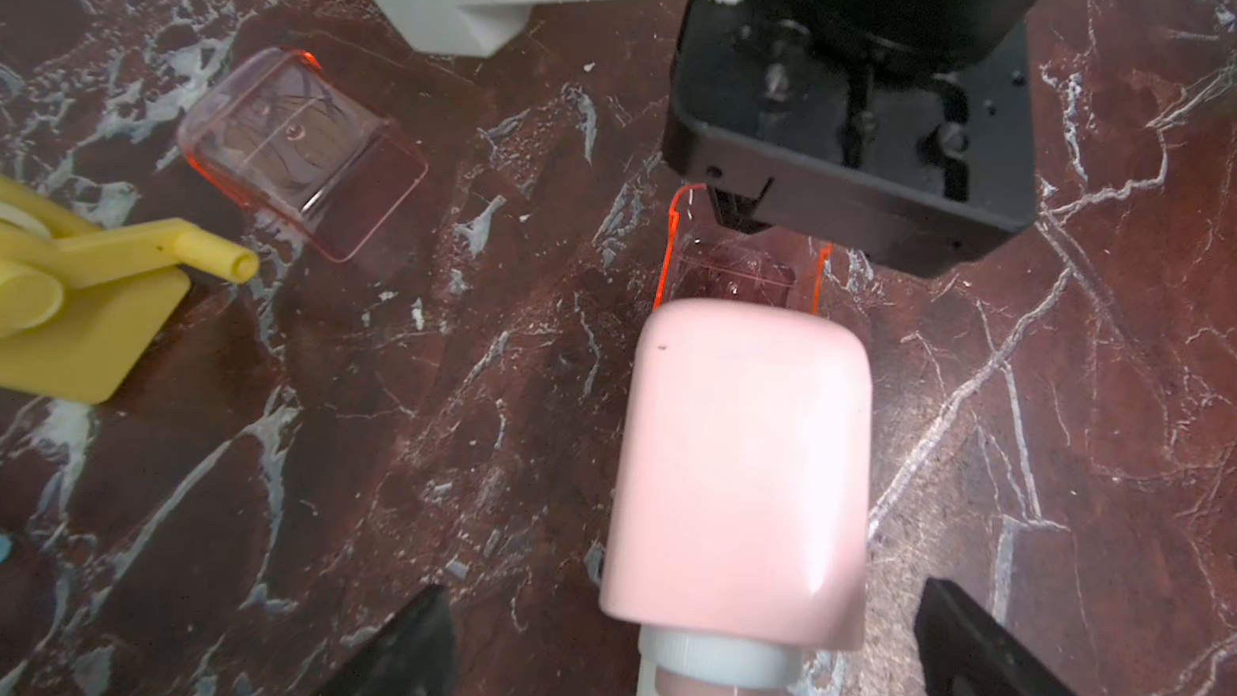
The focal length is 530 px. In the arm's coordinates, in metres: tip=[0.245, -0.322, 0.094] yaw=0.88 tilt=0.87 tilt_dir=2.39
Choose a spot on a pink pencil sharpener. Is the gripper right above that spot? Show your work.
Pink pencil sharpener: at (741, 471)
Spot straight below the gripper: (686, 599)
Offset right in the picture ≈ 0.011 m
Offset up in the picture ≈ 0.022 m
Picture right, in the arm's axes = (cos(yaw), sin(yaw)) = (cos(0.88), sin(0.88)) = (0.637, 0.771)
Picture up, in the arm's axes = (-sin(yaw), cos(yaw)) = (-0.771, 0.637)
Move = offset right × picture right + offset up × picture up = 0.011 × (0.637, 0.771) + 0.022 × (-0.771, 0.637) = (-0.010, 0.022) m
New position = tip + move = (0.245, -0.322) + (-0.010, 0.022) = (0.235, -0.300) m
Distance to move = √((-0.010)² + 0.022²) = 0.024 m
Lined up (within 0.02 m)? 0.024 ≥ 0.02, so no
